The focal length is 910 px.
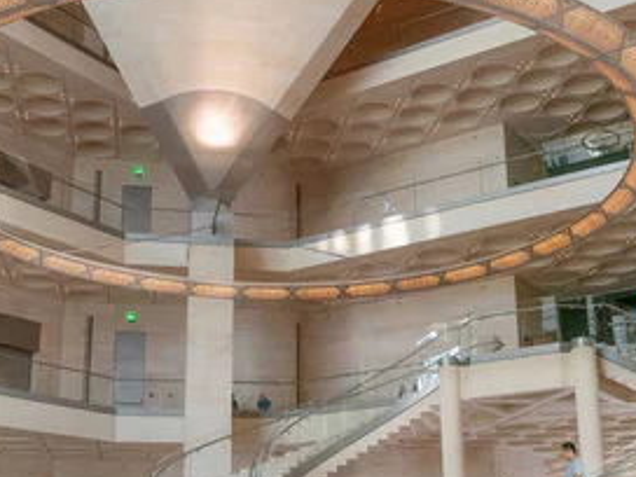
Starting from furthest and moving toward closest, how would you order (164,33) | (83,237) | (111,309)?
(111,309) > (83,237) > (164,33)

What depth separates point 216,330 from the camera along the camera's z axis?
70.4 ft

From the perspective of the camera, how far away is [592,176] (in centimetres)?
2014

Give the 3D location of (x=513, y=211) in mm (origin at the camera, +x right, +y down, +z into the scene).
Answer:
(4525, -612, 21011)

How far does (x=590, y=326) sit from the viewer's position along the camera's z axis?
1757cm

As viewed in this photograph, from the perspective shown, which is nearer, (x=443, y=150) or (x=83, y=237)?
(x=83, y=237)

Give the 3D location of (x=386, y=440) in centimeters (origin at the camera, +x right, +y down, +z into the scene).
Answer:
(142, 414, 1836)

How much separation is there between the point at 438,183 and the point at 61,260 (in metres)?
12.6

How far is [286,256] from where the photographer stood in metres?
23.7

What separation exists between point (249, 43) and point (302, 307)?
1047cm

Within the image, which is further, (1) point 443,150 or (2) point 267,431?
(1) point 443,150

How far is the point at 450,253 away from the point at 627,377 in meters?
8.03

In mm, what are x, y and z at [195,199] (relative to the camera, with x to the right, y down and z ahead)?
(-2954, -910, 22316)

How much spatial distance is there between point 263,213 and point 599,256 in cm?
1023

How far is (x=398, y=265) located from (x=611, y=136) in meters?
6.27

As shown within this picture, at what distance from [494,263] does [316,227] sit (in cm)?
1232

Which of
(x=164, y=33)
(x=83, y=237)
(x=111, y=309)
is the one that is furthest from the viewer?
(x=111, y=309)

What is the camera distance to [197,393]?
68.4 feet

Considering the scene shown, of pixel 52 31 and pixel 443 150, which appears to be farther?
pixel 443 150

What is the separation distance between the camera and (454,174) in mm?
24921

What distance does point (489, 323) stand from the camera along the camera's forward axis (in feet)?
61.8

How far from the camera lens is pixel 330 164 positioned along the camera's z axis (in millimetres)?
28185

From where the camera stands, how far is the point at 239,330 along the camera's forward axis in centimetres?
2668
